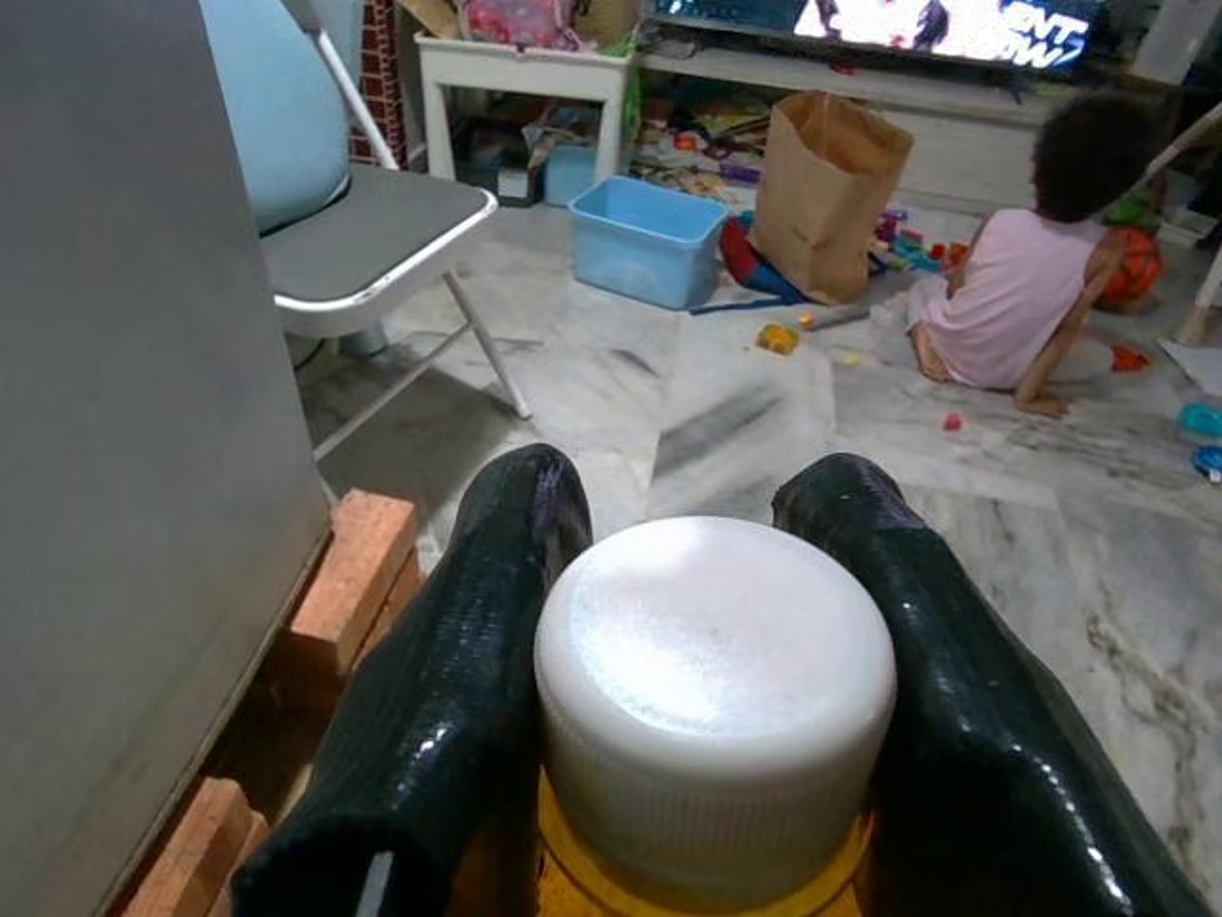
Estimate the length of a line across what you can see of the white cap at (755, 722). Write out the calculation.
Physical size ≈ 2.8 cm
Edge pixels: (535, 655), (876, 759)
Apparent size = √((876 − 535)² + (759 − 655)²) = 357 px
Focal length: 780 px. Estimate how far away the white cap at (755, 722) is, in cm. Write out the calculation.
Depth = focal length × physical size / apparent size = 780 × 2.8 / 357 = 6.1 cm
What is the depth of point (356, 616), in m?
0.816
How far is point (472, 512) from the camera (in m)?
0.075
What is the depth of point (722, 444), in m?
1.331
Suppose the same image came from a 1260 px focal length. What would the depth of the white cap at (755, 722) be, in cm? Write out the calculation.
Depth = focal length × physical size / apparent size = 1260 × 2.8 / 357 = 9.9 cm
